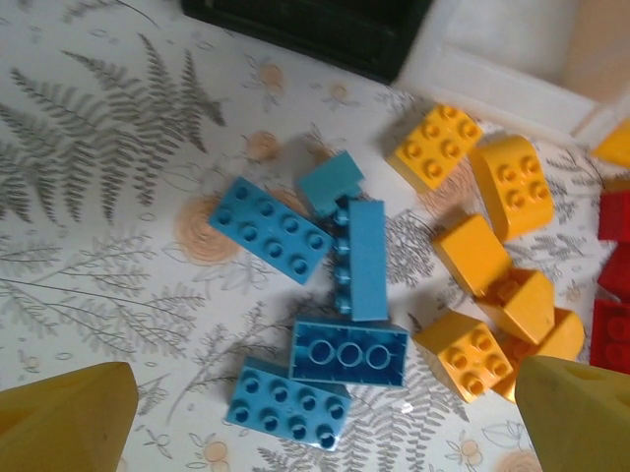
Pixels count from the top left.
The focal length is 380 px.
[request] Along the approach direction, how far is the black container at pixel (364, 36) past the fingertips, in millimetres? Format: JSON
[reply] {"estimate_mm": 160}
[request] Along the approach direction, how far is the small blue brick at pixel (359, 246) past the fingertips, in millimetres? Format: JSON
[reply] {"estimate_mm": 111}
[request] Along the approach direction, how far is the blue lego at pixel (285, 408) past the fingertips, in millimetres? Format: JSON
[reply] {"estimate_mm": 76}
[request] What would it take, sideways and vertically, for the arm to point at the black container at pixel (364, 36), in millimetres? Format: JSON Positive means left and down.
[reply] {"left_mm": -22, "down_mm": -79}
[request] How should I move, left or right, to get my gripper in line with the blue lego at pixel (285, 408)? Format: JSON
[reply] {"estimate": "left"}
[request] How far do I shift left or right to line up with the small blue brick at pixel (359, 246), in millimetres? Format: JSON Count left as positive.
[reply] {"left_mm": -20}
